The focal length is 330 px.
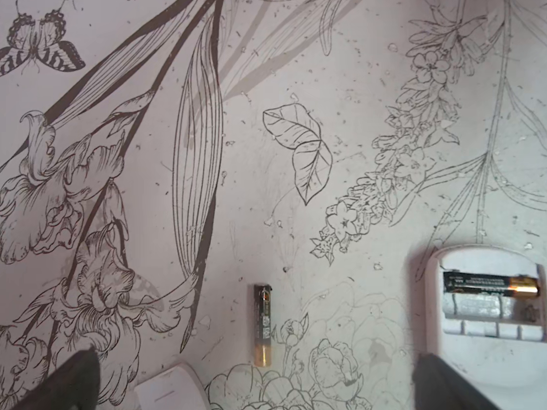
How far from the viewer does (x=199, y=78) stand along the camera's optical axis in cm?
23.3

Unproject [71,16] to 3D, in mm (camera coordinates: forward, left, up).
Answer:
(253, 166, 145)

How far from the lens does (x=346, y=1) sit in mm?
226

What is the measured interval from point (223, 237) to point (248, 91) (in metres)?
0.095

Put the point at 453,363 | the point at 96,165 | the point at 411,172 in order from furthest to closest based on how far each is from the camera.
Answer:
the point at 96,165
the point at 411,172
the point at 453,363

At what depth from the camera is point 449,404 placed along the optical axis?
0.273 feet

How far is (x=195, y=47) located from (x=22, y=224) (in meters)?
0.177

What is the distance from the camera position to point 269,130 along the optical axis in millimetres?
222

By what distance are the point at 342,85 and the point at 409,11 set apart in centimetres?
6.5

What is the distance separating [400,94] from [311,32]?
0.073 metres

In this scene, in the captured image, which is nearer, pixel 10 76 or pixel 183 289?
pixel 183 289

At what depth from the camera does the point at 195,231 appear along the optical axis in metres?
0.221

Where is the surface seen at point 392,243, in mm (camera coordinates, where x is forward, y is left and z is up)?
(206, -71, -21)

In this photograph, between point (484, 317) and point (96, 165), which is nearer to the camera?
point (484, 317)

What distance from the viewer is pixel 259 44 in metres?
0.230

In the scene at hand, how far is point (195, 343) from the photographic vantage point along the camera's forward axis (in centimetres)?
21.3

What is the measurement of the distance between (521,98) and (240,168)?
0.177 m

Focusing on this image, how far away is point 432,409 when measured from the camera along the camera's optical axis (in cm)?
9.1

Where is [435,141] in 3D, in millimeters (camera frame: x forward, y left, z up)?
(209, -99, 37)

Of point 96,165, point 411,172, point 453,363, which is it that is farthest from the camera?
point 96,165

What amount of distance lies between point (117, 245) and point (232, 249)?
81 mm

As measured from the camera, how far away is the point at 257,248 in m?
0.214
